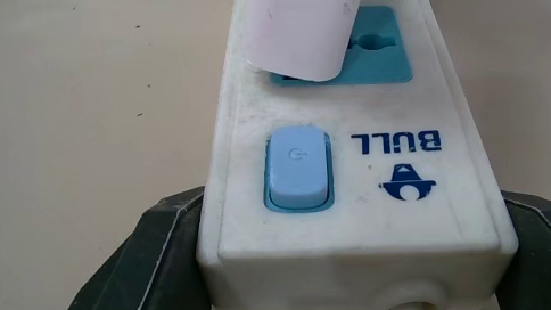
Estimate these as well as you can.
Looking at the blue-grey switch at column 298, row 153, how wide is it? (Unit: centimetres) 1.1 centimetres
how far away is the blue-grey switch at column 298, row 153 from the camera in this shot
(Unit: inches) 3.2 inches
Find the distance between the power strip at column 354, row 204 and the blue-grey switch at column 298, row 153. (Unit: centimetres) 1.4 centimetres
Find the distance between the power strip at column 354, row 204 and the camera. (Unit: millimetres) 79 millimetres
